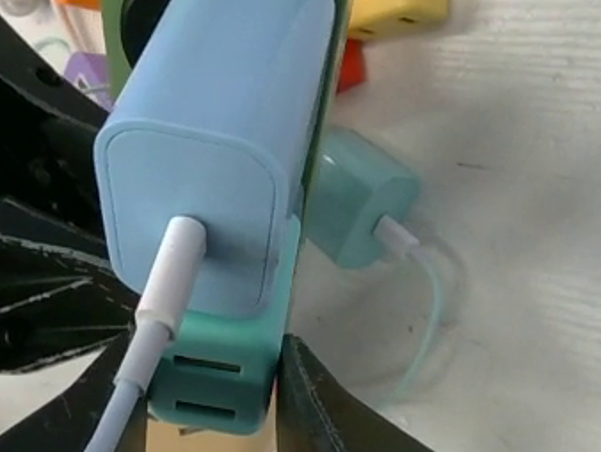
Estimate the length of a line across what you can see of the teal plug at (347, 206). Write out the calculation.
True span ≈ 4.4 cm
Opposite edges: (322, 250), (380, 150)
Span in the image = √((380 - 322)² + (250 - 150)²) = 116 px
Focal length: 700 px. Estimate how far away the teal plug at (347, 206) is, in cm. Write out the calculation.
Distance = focal length × true span / span in the image = 700 × 4.4 / 116 = 26.6 cm
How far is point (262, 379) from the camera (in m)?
0.129
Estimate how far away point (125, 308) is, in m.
0.199
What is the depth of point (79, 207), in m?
0.231
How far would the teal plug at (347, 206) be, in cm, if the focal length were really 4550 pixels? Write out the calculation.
Distance = focal length × true span / span in the image = 4550 × 4.4 / 116 = 172.6 cm
